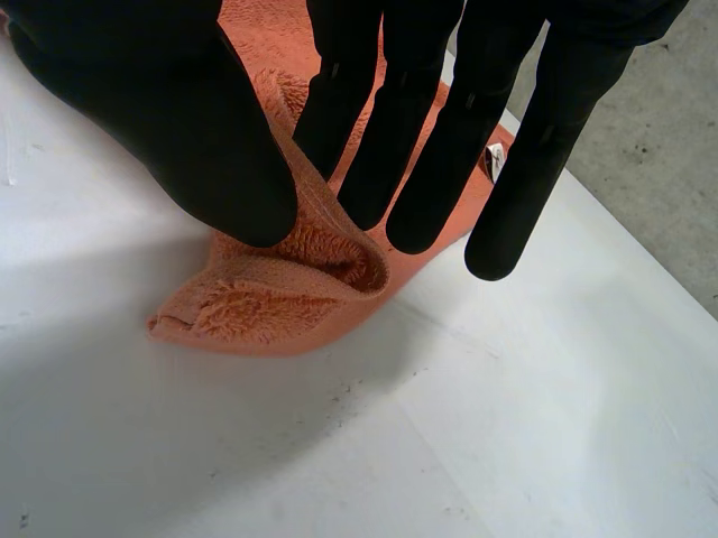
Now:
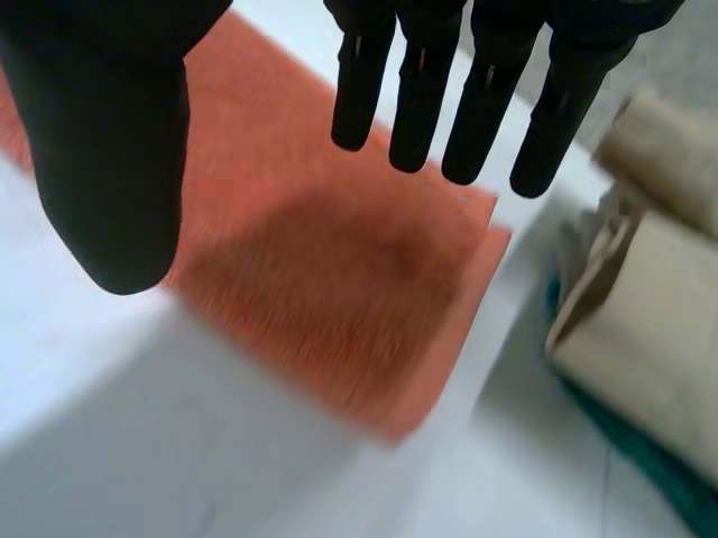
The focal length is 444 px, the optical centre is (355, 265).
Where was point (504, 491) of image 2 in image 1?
out of view
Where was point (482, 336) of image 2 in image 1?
out of view
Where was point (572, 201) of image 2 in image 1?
out of view
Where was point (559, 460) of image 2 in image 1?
out of view
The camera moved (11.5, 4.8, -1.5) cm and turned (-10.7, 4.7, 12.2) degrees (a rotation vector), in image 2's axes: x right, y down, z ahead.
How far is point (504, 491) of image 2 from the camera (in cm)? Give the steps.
Same point in image 1: out of view, so can't triangulate
Estimated depth ≈ 17.8 cm
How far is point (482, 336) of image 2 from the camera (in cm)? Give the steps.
Same point in image 1: out of view, so can't triangulate
Estimated depth ≈ 22.9 cm
